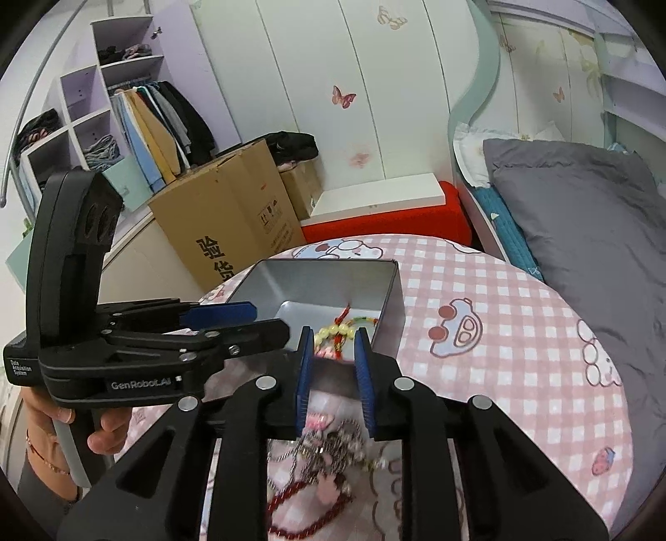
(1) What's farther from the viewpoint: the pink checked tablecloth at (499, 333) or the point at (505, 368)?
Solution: pink checked tablecloth at (499, 333)
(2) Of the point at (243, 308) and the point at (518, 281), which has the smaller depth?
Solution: point at (243, 308)
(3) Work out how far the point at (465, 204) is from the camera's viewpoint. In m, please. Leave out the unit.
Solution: 1.052
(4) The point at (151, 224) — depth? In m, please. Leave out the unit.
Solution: 0.845
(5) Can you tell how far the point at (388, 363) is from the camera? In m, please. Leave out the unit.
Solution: 0.091
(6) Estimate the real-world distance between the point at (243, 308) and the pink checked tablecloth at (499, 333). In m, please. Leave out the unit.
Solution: 0.213
